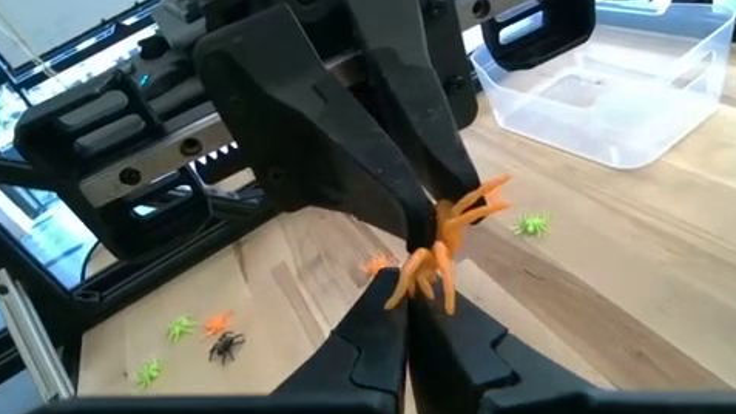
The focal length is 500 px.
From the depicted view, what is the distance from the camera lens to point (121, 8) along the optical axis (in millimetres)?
2669

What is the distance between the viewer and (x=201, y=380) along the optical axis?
419 mm

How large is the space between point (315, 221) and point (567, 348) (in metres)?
0.29

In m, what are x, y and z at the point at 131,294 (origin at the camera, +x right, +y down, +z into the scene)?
(-0.260, 0.096, 0.546)

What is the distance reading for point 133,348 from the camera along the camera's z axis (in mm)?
487

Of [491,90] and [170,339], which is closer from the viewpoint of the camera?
[170,339]

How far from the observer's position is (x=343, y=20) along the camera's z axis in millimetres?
151

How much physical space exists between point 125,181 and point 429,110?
0.10 m

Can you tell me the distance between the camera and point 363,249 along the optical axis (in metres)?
0.47

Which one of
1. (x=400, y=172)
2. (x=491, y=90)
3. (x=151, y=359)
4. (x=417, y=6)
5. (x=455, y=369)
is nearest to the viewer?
(x=455, y=369)

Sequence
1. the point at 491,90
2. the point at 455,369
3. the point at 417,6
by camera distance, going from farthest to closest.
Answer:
1. the point at 491,90
2. the point at 417,6
3. the point at 455,369

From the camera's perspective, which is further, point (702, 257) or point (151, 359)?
point (151, 359)

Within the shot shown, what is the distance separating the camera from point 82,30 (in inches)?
103.62

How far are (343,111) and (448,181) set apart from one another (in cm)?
3.1

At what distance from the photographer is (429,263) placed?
9.7 cm

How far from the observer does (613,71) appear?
54.5 centimetres

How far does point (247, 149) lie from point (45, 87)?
3.14 metres

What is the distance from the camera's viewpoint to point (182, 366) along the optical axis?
44.1cm

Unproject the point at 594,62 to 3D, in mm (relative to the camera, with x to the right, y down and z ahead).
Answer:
(260, -165, 573)

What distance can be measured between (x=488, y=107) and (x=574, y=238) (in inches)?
9.66

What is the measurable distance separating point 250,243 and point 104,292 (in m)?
0.17

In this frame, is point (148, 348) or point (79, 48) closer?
point (148, 348)

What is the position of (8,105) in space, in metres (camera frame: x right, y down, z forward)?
(-2.046, -0.575, 2.788)
